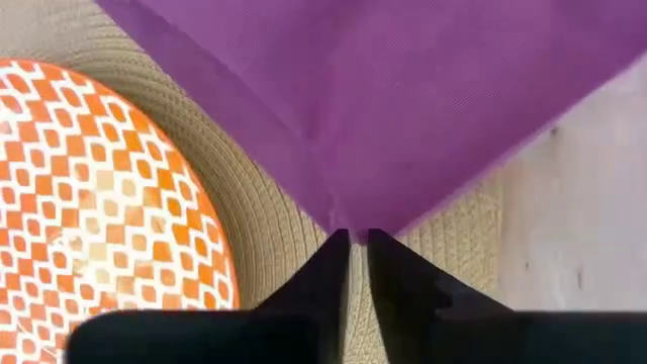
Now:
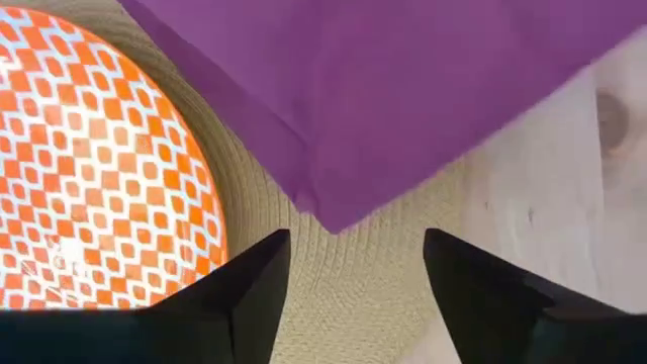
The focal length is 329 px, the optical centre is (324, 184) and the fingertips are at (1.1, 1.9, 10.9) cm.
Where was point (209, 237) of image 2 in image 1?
[219, 298]
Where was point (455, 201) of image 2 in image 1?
[492, 250]
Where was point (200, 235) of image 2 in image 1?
[209, 294]
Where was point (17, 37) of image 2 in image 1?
[26, 90]
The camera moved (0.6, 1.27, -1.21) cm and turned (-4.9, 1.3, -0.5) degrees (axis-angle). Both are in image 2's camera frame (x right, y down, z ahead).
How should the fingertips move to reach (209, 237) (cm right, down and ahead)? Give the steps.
Same point in image 1: (219, 298)
Lens distortion: small
Without the rotation = (219, 298) rotated by (4.9, -1.3, 0.5) degrees = (213, 267)
Shift in y = 267 - 237 = 30 px
Pixels from centre = 267 - 184 = 83 px
Depth = (focal length · move down - pixels from centre · move ahead) / shift = (329 · 1.27 - 83 · (-1.21)) / 30 = (417.83 - (-100.43)) / 30 = 518.26 / 30 = 17.3 cm
Right of the camera = (x - centre x) · depth / focal length = (209 - 324) · 17.3 / 329 = -6.0 cm
Down from the camera = (y - centre y) · depth / focal length = (237 - 184) · 17.3 / 329 = 2.8 cm
Offset = (right, down, depth) - fingertips = (-6.0, 2.8, 17.3) - (1.1, 1.9, 10.9) = (-7.1, 0.9, 6.4) cm
If I closed now, would that point be between the fingertips? no
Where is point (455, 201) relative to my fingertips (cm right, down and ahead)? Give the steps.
Same point in image 1: (492, 250)
Lens distortion: small
Without the rotation = (492, 250) rotated by (4.9, -1.3, 0.5) degrees = (480, 222)
Shift in x = 480 - 455 = 25 px
Pixels from centre = 480 - 324 = 156 px
Depth = (focal length · move right - pixels from centre · move ahead) / shift = (329 · 0.6 - 156 · (-1.21)) / 25 = (197.4 - (-188.76)) / 25 = 386.16 / 25 = 15.4 cm
Right of the camera = (x - centre x) · depth / focal length = (455 - 324) · 15.4 / 329 = 6.1 cm
Down from the camera = (y - centre y) · depth / focal length = (201 - 184) · 15.4 / 329 = 0.8 cm
Offset = (right, down, depth) - fingertips = (6.1, 0.8, 15.4) - (1.1, 1.9, 10.9) = (5.0, -1.1, 4.5) cm
If I closed now, would that point be between the fingertips? no
